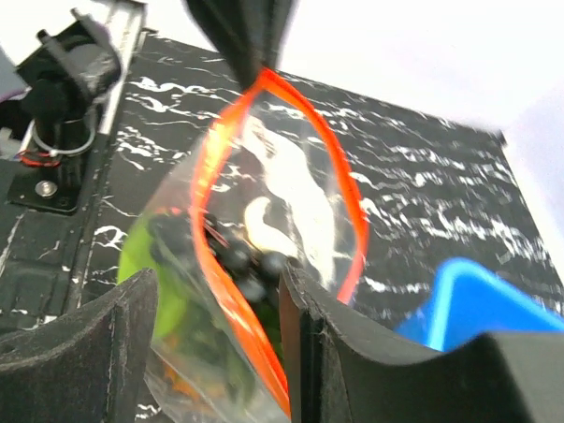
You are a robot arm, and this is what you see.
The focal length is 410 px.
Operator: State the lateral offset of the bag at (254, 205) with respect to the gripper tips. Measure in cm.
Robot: Right by 1.9 cm
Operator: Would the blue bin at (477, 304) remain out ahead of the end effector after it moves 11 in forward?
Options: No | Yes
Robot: No
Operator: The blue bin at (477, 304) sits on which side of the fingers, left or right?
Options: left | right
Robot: right
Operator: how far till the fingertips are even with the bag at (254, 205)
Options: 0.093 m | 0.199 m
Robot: 0.093 m
